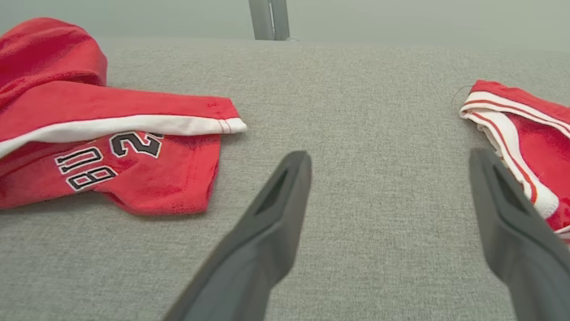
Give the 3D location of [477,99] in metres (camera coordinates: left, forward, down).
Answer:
(-0.152, 0.297, -0.048)

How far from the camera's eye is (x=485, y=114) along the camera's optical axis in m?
0.285

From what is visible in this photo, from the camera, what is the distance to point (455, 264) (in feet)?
0.696

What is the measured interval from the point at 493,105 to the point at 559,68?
0.609 feet

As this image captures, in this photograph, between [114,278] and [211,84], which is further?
[211,84]

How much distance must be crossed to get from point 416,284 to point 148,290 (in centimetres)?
13.9

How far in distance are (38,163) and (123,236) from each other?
67 millimetres

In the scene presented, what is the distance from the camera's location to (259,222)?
8.6 centimetres

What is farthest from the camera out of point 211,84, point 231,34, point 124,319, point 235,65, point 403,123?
point 231,34

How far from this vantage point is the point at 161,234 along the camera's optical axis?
0.837 ft

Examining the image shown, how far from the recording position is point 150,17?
0.865m

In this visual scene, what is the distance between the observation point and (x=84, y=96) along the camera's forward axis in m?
0.287

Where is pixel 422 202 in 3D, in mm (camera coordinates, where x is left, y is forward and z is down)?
(-87, 246, 28)

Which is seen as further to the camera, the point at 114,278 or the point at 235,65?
the point at 235,65

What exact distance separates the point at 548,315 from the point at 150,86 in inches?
15.17

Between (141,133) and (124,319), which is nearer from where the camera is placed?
(124,319)

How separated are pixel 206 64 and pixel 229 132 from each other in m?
0.157

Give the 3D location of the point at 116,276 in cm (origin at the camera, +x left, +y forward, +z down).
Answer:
(8.7, 23.9, 6.1)

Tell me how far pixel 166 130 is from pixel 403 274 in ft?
0.587

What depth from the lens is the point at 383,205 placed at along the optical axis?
250 millimetres

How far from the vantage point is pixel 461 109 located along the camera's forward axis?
305 mm

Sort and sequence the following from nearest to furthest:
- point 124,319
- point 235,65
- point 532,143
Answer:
point 124,319 → point 532,143 → point 235,65

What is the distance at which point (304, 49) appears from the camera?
1.527 feet
